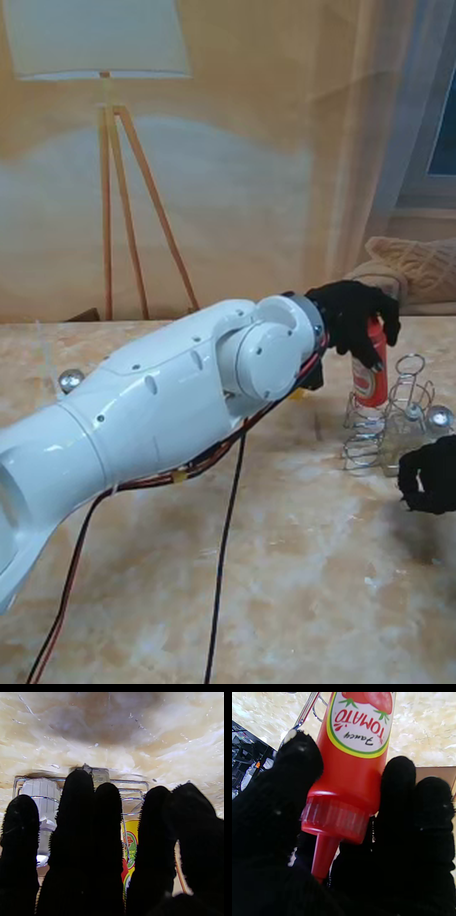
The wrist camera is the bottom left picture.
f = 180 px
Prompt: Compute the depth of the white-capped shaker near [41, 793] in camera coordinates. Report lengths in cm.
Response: around 19.0 cm

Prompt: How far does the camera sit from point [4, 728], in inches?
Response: around 5.7 in

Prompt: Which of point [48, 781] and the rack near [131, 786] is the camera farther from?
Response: the rack near [131, 786]

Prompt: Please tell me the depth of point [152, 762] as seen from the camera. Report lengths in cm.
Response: around 20.5 cm

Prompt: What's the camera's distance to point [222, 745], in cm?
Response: around 19.0 cm

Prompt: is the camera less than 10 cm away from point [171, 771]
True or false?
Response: false

